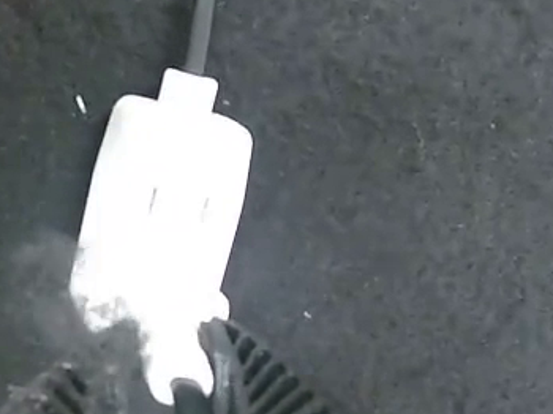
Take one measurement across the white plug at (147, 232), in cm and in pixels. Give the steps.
Actual size: about 3.3 cm
Opposite edges: (84, 219), (231, 249)
Size in pixels = sqrt((231 - 84)^2 + (249 - 219)^2) = 150 px
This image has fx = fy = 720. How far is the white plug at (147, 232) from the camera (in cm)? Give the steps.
Distance from the camera = focal length * actual size / size in pixels = 720 * 3.3 / 150 = 15.8 cm
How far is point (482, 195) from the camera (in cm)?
16.8
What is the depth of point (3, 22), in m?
0.14
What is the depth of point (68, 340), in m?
0.16
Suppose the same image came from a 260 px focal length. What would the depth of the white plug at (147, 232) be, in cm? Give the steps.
Distance from the camera = focal length * actual size / size in pixels = 260 * 3.3 / 150 = 5.7 cm
